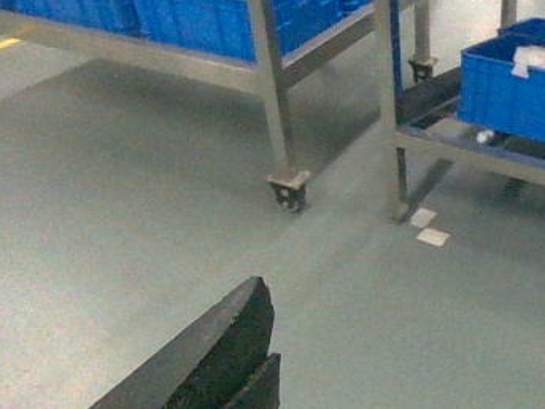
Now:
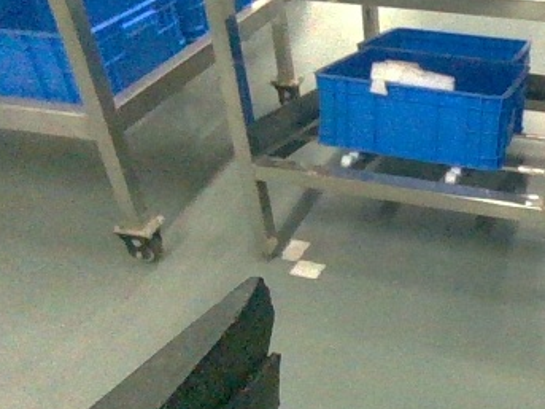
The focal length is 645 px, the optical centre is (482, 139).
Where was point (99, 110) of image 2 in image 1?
[269, 69]
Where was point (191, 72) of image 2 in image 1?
[345, 42]
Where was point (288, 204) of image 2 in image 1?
[421, 173]
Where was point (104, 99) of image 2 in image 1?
[274, 59]
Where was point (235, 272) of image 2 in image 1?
[366, 232]
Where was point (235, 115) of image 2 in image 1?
[387, 83]
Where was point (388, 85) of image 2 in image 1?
[530, 69]
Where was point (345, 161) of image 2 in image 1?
[480, 138]
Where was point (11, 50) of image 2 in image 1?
[202, 9]
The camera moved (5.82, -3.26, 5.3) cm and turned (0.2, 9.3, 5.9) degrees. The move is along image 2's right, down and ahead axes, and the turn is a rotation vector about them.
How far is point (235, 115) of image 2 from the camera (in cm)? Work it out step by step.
Match in image 1: (387, 83)
Lens distortion: small
With the camera's turn undone = (387, 83) rotated by (-0.2, -9.3, -5.9) degrees = (271, 99)
Disparity in x = 271 − 235 = 36 px
Pixels from centre = 271 − 482 = -211 px
Depth = (focal length × move right − pixels from centre × move ahead) ÷ disparity = (645 × 5.82 − (-211) × 5.3) ÷ 36 = (3753.9 − (-1118.3)) ÷ 36 = 4872.2 ÷ 36 = 135.3 cm
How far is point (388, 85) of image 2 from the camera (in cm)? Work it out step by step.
Match in image 1: (530, 69)
Lens distortion: small
With the camera's turn undone = (530, 69) rotated by (-0.2, -9.3, -5.9) degrees = (418, 72)
Disparity in x = 418 − 388 = 30 px
Pixels from centre = 418 − 482 = -64 px
Depth = (focal length × move right − pixels from centre × move ahead) ÷ disparity = (645 × 5.82 − (-64) × 5.3) ÷ 30 = (3753.9 − (-339.2)) ÷ 30 = 4093.1 ÷ 30 = 136.4 cm
